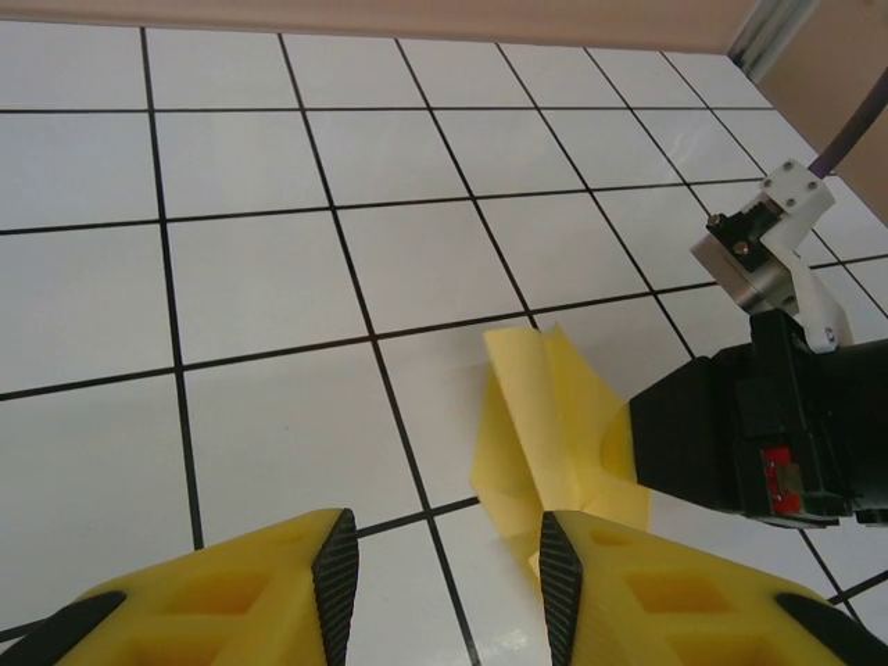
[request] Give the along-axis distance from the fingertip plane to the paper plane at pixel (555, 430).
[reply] 16.6 centimetres
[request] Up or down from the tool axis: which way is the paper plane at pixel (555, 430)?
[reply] down
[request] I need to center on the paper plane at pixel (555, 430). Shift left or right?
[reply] right
